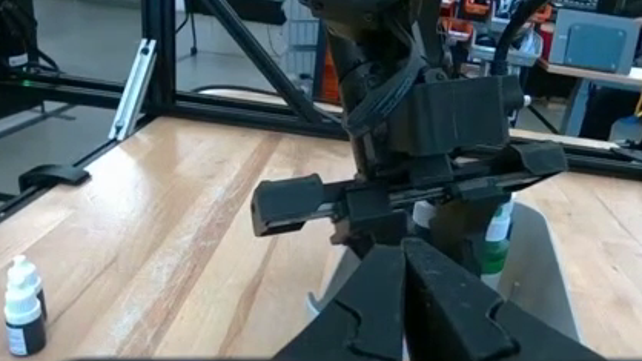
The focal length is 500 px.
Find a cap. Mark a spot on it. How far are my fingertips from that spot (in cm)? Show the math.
Where the fingertips would meet: pixel (401, 256), depth ≈ 10.9 cm
Cap: pixel (23, 314), depth ≈ 28.7 cm
Ahead = object depth − fingertip depth = 28.7 − 10.9 = 17.8 cm
Right of the fingertips ≈ -20.1 cm
Down from the fingertips ≈ 6.4 cm
Straight-line distance = √(ahead² + right² + down²) = √(17.8² + (-20.1)² + 6.4²) = 27.6 cm
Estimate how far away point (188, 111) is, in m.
0.72
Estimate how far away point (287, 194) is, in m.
0.25
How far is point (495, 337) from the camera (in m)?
0.06
